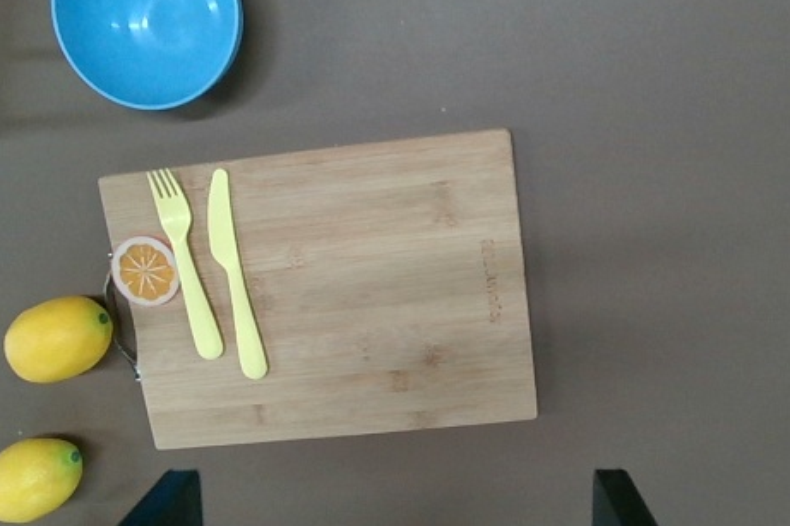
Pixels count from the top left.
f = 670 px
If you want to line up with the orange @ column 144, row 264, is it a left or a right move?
Easy: left.
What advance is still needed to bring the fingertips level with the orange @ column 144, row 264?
Roughly 37 cm.
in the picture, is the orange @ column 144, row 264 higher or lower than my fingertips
The orange @ column 144, row 264 is higher in the picture.
